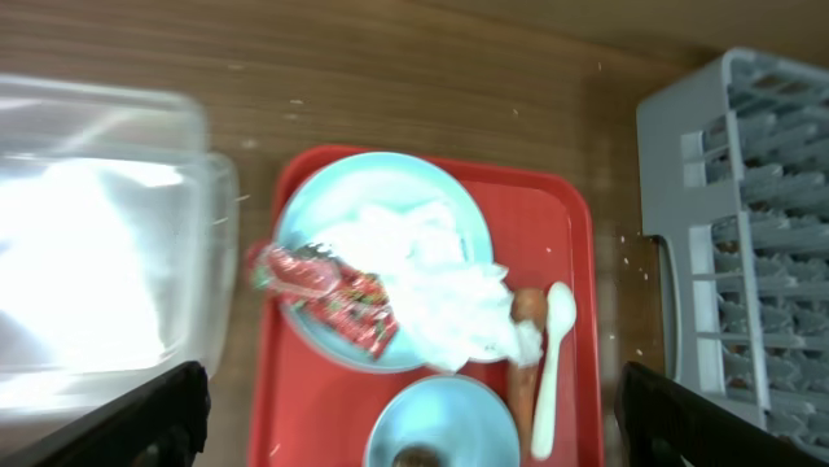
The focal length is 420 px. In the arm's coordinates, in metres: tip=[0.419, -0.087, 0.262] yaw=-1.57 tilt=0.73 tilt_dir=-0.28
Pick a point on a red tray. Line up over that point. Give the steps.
Red tray: at (320, 402)
Spot straight below the gripper: (337, 349)
Offset right in the picture ≈ -0.011 m
Offset up in the picture ≈ -0.042 m
Picture right, in the arm's axes = (cos(yaw), sin(yaw)) = (cos(-1.57), sin(-1.57)) = (0.001, -1.000)
Picture up, in the arm's axes = (-sin(yaw), cos(yaw)) = (1.000, 0.001)
Move = offset right * picture right + offset up * picture up = -0.011 * (0.001, -1.000) + (-0.042) * (1.000, 0.001) = (-0.042, 0.011) m
Target = tip + move = (0.419, -0.087) + (-0.042, 0.011) = (0.377, -0.076) m
Length of the move = sqrt((-0.042)^2 + 0.011^2) = 0.043 m
Lined up already (within 0.02 m)? 0.043 >= 0.02, so no
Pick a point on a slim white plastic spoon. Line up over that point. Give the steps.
Slim white plastic spoon: at (560, 296)
Spot straight below the gripper: (337, 349)
Offset right in the picture ≈ 0.208 m
Offset up in the picture ≈ 0.049 m
Picture right, in the arm's axes = (cos(yaw), sin(yaw)) = (cos(-1.57), sin(-1.57)) = (0.001, -1.000)
Picture up, in the arm's axes = (-sin(yaw), cos(yaw)) = (1.000, 0.001)
Move = offset right * picture right + offset up * picture up = 0.208 * (0.001, -1.000) + 0.049 * (1.000, 0.001) = (0.049, -0.208) m
Target = tip + move = (0.419, -0.087) + (0.049, -0.208) = (0.468, -0.295) m
Length of the move = sqrt(0.049^2 + (-0.208)^2) = 0.214 m
Lined up already (within 0.02 m)? 0.214 >= 0.02, so no
